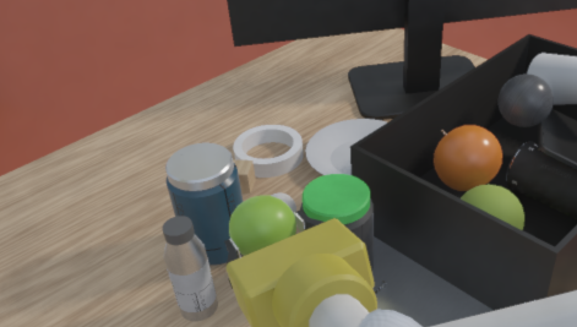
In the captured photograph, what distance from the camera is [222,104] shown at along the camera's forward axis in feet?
3.488

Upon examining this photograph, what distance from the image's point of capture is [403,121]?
2.512 feet

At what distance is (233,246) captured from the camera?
0.587 metres

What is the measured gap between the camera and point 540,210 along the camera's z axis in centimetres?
77.3

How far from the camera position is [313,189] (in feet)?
2.213

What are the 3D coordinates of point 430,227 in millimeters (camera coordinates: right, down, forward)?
(156, 70, 676)

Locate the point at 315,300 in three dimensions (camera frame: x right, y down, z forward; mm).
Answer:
(20, 100, 450)

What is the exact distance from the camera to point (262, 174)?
0.886 metres

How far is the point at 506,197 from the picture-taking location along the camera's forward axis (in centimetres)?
68.0

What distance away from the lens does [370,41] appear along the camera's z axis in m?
1.209

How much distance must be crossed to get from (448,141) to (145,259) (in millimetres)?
394
